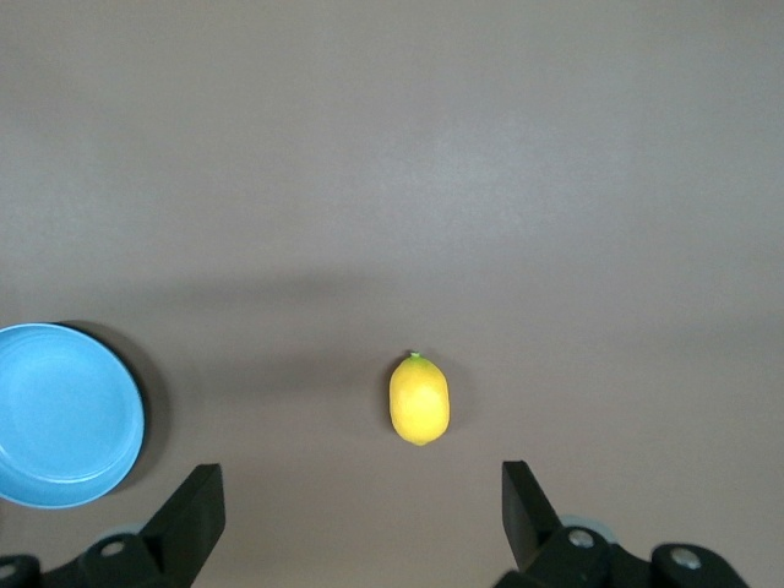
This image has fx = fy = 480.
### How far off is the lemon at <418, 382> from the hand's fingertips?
29.4 cm

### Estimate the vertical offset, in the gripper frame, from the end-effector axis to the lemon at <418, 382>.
down: 5.7 cm

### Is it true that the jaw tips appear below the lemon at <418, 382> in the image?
yes

